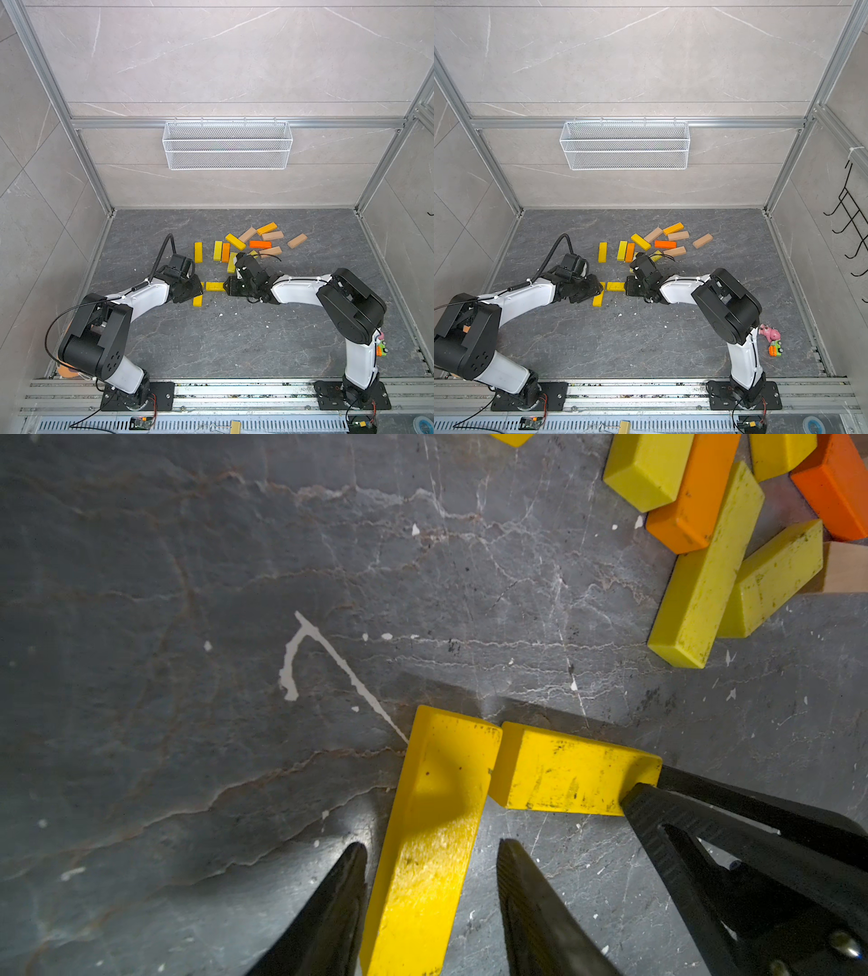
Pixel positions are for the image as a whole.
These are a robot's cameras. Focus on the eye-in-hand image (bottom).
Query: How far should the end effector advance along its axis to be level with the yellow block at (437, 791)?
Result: 0.014 m
